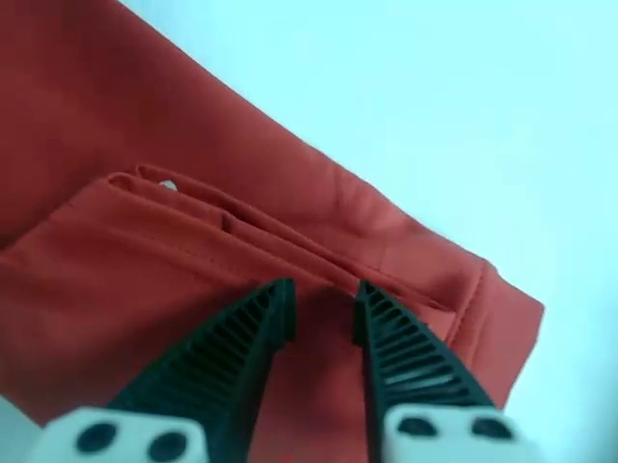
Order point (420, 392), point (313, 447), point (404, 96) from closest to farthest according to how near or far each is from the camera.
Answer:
point (420, 392), point (313, 447), point (404, 96)

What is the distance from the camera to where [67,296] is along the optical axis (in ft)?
0.403

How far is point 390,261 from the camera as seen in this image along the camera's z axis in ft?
0.452

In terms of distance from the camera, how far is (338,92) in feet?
0.507

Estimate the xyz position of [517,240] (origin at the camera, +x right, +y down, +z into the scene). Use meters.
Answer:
(0.072, 0.003, 0.158)

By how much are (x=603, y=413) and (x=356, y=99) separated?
0.468ft

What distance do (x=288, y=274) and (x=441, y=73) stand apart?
0.094 meters

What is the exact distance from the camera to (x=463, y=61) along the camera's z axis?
0.536ft

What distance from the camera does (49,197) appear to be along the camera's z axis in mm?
135

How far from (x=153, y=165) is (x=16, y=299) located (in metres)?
0.054

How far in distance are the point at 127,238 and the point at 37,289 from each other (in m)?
0.027

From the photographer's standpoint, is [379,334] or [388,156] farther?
[388,156]

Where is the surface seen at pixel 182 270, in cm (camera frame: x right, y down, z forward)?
(-4.1, 1.2, 13.0)

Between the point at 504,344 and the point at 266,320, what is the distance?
77 millimetres

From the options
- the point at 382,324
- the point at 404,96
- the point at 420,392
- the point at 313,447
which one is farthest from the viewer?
the point at 404,96

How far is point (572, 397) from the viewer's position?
15.4 cm

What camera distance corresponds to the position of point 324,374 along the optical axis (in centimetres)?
13.3

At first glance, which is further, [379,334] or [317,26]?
[317,26]

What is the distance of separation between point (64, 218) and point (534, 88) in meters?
0.168

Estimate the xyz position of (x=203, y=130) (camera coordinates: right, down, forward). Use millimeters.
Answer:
(-38, -33, 142)

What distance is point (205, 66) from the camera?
0.488 ft

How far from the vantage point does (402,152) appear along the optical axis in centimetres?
15.5

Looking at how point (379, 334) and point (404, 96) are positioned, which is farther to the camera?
point (404, 96)
